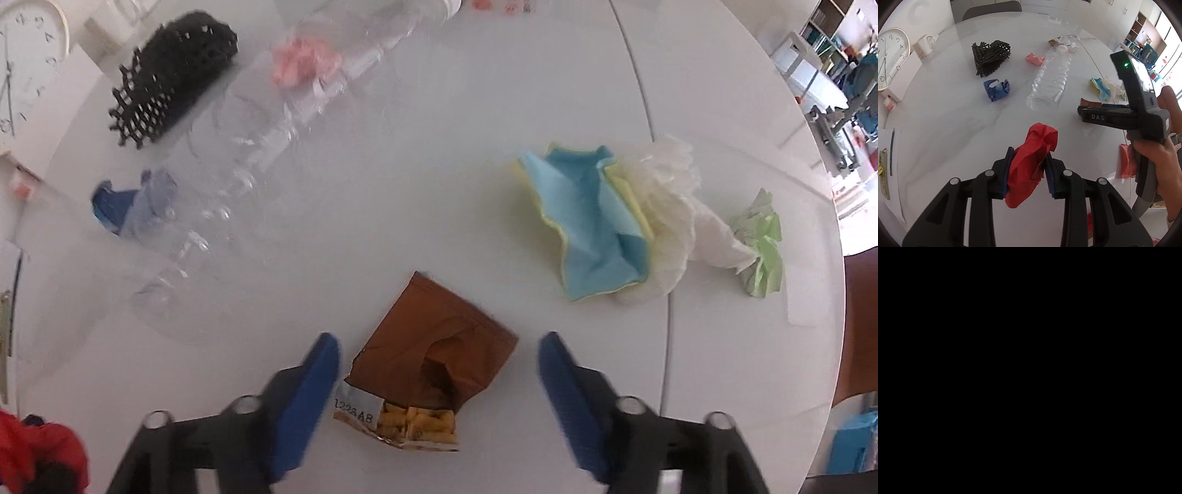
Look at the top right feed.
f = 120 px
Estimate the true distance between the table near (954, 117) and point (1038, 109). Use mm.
178 millimetres
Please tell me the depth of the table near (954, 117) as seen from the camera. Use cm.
21.0 centimetres
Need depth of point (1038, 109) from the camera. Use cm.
22.9 centimetres
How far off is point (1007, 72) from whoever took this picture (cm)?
26.6 centimetres
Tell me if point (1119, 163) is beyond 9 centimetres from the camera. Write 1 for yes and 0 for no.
1
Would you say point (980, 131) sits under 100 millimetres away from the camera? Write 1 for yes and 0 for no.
0
